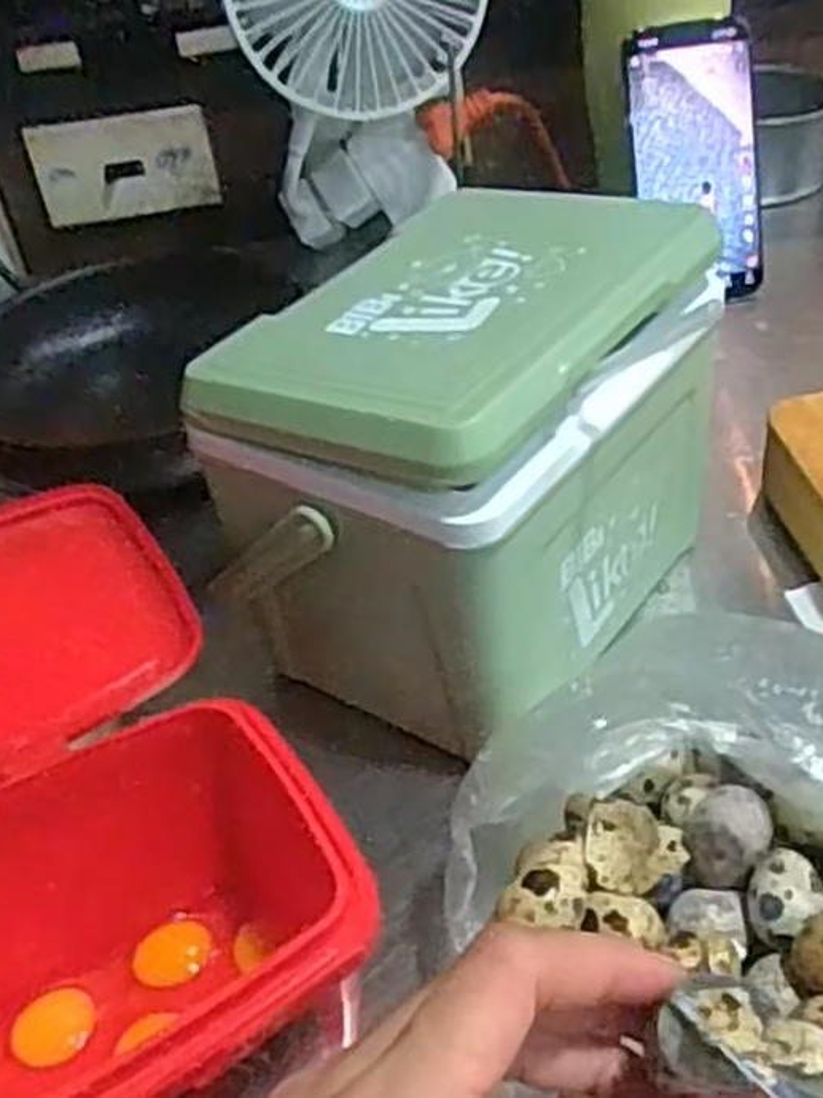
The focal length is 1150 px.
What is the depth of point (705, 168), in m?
0.652
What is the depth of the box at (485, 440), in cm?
43.7
